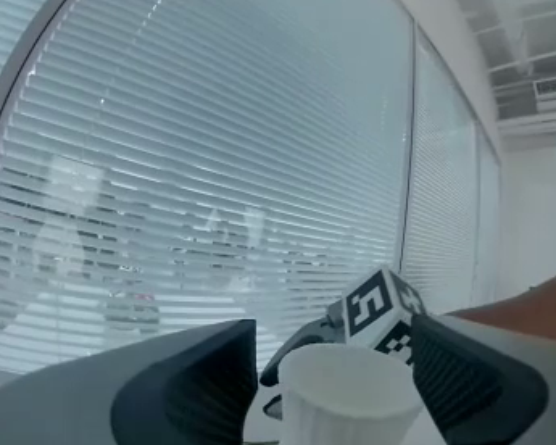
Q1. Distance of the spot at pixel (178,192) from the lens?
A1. Approx. 46.3 centimeters.

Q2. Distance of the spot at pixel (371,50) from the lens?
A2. Approx. 73.8 centimeters.

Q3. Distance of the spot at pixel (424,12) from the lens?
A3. Approx. 97.9 centimeters.

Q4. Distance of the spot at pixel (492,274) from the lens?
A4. Approx. 180.7 centimeters.

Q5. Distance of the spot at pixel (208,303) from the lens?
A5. Approx. 49.9 centimeters.

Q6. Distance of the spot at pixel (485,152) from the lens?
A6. Approx. 163.2 centimeters.

